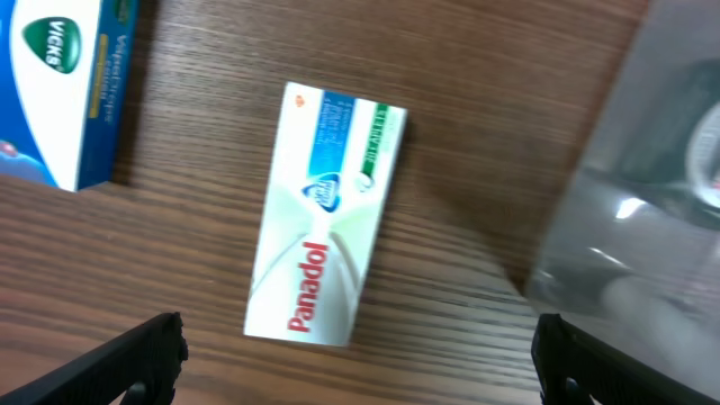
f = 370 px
I'm wondering how far the surface at 531,302 is from the surface at 87,117. (in inches)
Answer: 9.3
The surface at 398,316 from the surface at 515,105, distance? (in inches)
Answer: 5.1
What's the difference between how far the surface at 651,276 is and how far the surface at 87,117 is from the camera? (in inches)
Answer: 3.0
